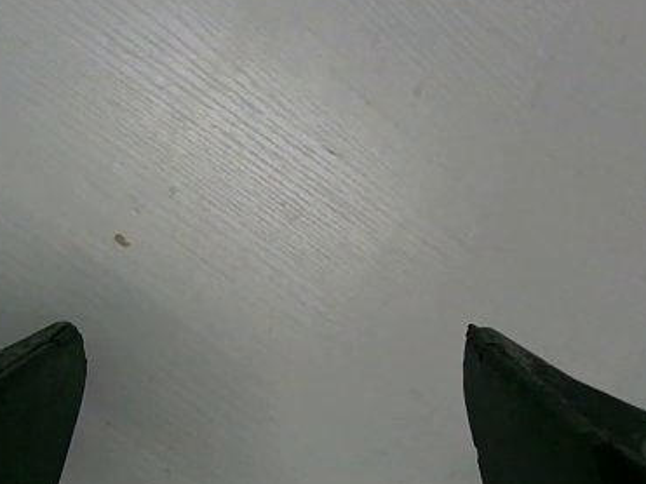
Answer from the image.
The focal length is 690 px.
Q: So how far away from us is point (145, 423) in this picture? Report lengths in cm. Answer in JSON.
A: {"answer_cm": 29.3}
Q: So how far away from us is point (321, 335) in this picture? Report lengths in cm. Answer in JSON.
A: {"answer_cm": 31.7}
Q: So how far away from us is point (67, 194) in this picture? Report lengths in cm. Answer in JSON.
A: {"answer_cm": 27.8}
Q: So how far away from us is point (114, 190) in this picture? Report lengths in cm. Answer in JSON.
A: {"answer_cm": 28.4}
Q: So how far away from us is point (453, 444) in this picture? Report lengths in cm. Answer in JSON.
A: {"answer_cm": 34.3}
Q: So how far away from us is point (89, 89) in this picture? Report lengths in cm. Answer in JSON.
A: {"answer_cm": 27.8}
